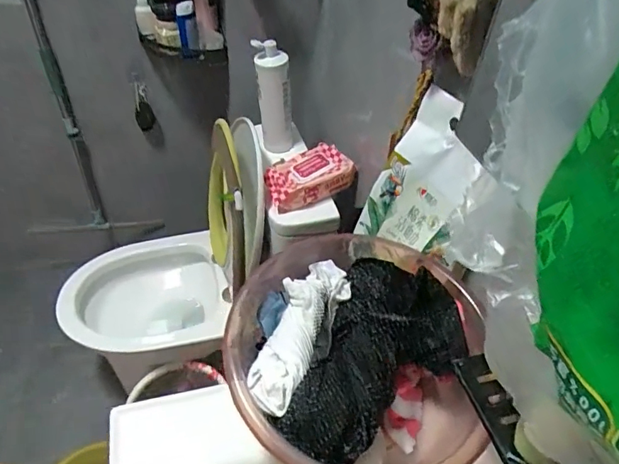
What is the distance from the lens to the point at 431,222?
66.0 cm

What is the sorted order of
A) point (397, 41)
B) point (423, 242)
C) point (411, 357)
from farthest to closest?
point (397, 41), point (423, 242), point (411, 357)

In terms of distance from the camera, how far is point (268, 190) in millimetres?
975

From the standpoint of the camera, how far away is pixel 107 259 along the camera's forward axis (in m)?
1.290

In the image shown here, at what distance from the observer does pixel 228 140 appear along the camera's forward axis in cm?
108.6

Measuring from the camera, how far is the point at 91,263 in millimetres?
1263

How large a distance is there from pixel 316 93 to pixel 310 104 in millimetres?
29

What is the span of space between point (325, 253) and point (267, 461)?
11.15 inches

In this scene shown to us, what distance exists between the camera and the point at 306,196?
0.948 m

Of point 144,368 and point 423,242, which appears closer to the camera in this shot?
point 423,242

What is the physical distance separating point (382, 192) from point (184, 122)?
37.01 inches

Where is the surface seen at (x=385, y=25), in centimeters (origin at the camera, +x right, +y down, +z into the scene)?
(17.1, -46.6, 103.8)

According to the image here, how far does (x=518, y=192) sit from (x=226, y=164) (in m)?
0.913

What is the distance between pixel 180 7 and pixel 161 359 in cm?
89.7

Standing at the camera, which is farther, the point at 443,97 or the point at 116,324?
the point at 116,324

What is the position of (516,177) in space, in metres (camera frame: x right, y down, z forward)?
(0.148, -0.039, 0.330)

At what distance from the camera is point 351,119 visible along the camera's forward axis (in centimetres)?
124.0

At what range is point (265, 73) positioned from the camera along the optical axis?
3.286 ft

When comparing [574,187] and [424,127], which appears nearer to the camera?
[574,187]

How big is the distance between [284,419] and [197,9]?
979 millimetres

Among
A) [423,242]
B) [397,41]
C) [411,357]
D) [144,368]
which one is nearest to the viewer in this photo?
[411,357]

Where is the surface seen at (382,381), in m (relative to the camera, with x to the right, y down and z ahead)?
(0.083, 0.172, 0.528)

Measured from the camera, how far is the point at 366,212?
0.743 metres
